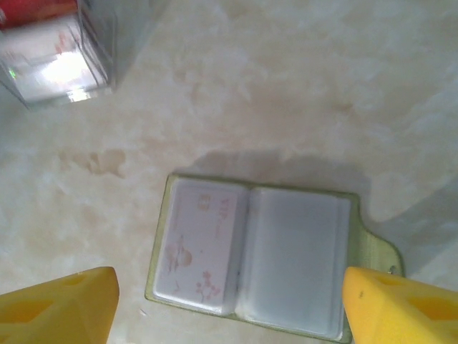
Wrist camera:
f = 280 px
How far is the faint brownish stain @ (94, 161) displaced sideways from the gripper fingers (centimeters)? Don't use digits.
left thirteen centimetres

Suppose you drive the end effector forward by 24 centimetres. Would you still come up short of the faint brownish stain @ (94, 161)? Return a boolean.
false

